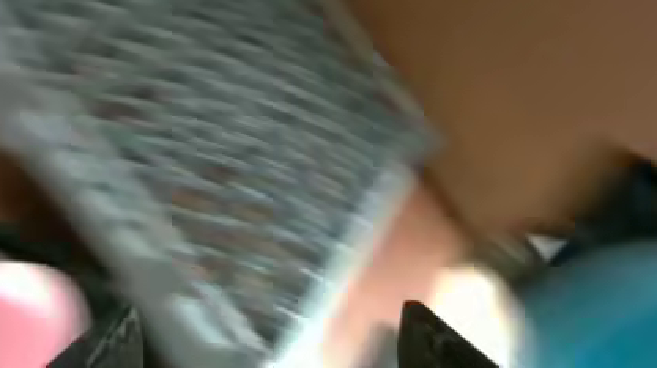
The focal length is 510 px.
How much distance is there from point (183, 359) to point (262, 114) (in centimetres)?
32.7

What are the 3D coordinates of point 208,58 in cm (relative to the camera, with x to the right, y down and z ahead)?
(-15.0, -15.7, 62.2)

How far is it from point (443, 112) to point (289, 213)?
28.9 centimetres

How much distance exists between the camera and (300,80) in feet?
2.379

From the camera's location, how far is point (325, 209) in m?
0.656

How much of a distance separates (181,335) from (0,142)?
8.44 inches

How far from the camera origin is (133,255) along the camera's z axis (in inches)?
15.52

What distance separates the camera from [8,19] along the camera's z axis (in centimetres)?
44.4

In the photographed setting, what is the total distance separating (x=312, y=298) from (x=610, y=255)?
419 millimetres

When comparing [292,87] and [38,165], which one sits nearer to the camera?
[38,165]

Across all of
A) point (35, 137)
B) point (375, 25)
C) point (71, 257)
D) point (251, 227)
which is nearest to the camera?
point (35, 137)

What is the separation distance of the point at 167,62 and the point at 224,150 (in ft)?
0.402

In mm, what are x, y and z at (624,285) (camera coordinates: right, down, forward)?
(110, 37, 206)

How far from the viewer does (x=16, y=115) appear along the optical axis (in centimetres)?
36.3

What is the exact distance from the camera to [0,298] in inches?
11.89

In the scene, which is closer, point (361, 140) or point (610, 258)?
point (610, 258)

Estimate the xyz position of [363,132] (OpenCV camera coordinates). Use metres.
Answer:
(0.050, -0.077, 0.771)

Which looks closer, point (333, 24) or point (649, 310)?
point (649, 310)

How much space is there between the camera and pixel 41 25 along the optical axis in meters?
0.468

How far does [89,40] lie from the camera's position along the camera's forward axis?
502mm

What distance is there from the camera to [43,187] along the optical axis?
0.401 meters

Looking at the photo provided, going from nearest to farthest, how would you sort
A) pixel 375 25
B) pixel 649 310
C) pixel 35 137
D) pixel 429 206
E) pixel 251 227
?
pixel 649 310
pixel 35 137
pixel 251 227
pixel 375 25
pixel 429 206

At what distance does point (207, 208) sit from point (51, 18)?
25.1cm
